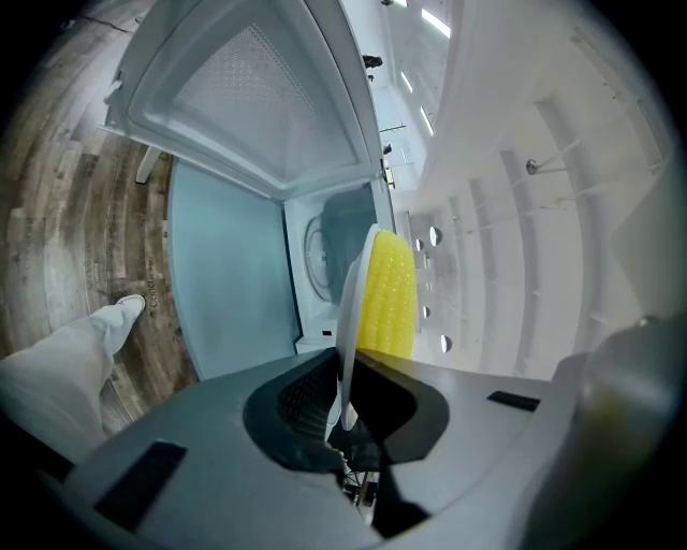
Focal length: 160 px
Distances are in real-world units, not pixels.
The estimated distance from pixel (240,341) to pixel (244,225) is 0.201 metres.
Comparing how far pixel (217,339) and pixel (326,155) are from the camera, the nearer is pixel (217,339).
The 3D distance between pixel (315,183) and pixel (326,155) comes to 0.082 metres.
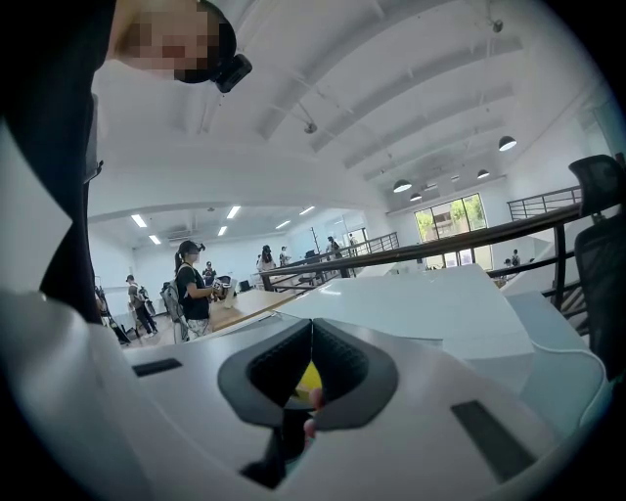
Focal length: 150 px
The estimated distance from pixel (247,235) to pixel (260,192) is 2.736 metres.
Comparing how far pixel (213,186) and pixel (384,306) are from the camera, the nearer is pixel (384,306).
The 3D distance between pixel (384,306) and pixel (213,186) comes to 2.632 metres.
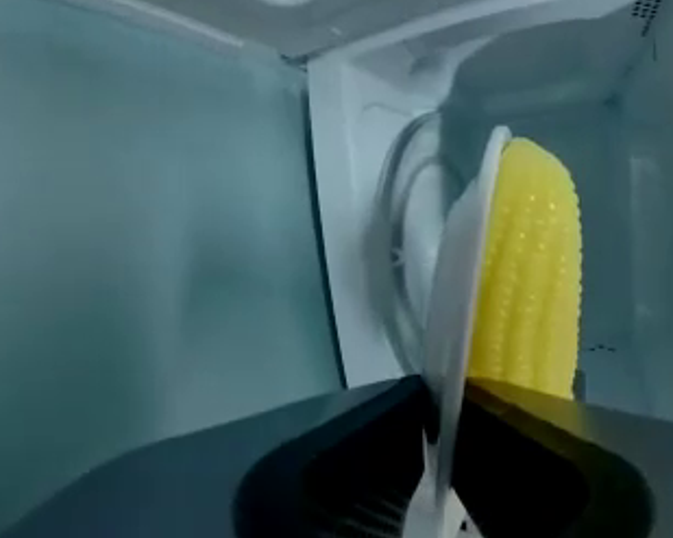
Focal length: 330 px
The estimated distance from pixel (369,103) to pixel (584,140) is 0.245 metres.
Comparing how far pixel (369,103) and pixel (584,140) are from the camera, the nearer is pixel (369,103).
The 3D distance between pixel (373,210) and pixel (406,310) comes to 0.067 metres.
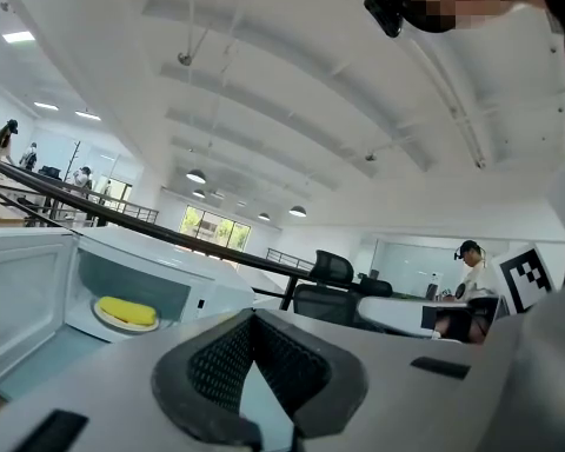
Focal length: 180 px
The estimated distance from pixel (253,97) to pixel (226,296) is 3.942 metres.
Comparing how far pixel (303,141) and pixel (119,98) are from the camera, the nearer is pixel (119,98).
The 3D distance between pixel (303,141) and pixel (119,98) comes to 3.887 metres.
